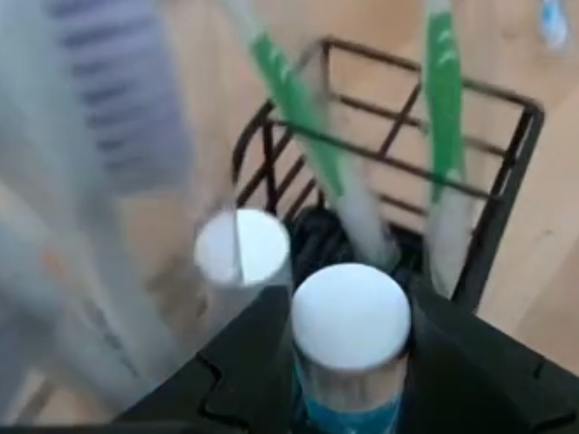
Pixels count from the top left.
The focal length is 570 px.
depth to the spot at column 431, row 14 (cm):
14.6
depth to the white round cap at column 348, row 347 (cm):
9.8
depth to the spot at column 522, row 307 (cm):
23.5
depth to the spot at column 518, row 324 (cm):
23.0
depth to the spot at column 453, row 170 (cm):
17.2
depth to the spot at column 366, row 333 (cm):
9.9
